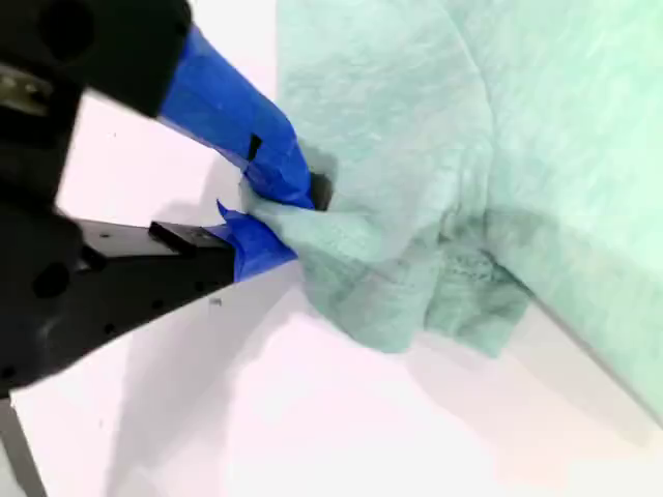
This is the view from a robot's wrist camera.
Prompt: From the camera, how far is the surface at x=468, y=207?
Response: 10.5 cm

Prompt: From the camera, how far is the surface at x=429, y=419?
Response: 10.7 cm

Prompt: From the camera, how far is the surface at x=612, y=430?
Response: 8.8 cm

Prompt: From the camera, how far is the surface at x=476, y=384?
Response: 10.2 cm

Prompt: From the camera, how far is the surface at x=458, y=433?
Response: 10.3 cm

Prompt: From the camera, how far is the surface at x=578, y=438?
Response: 9.0 cm

